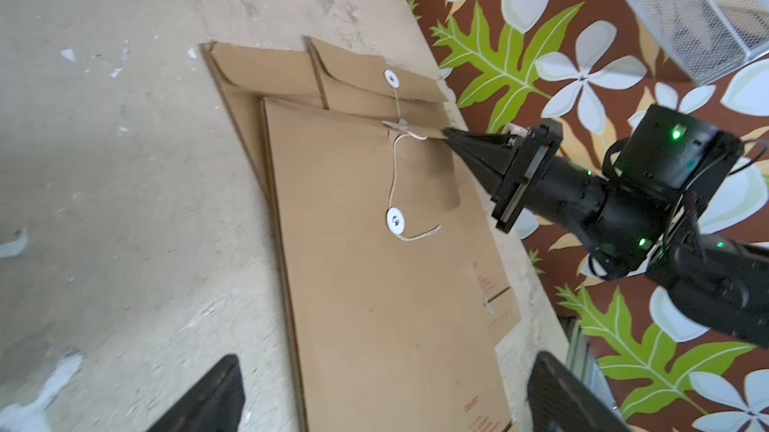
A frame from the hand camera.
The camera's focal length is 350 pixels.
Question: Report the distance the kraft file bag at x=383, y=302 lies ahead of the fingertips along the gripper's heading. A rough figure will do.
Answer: Roughly 16 centimetres.

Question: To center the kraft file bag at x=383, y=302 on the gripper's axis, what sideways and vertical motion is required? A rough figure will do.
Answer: 1 centimetre left, 13 centimetres down.

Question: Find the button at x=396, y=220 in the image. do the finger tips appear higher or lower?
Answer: The finger tips are lower in the image.

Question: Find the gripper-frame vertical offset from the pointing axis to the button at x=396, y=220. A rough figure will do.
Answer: It's 10 centimetres down.

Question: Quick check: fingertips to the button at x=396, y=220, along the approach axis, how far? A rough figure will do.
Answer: Roughly 23 centimetres.

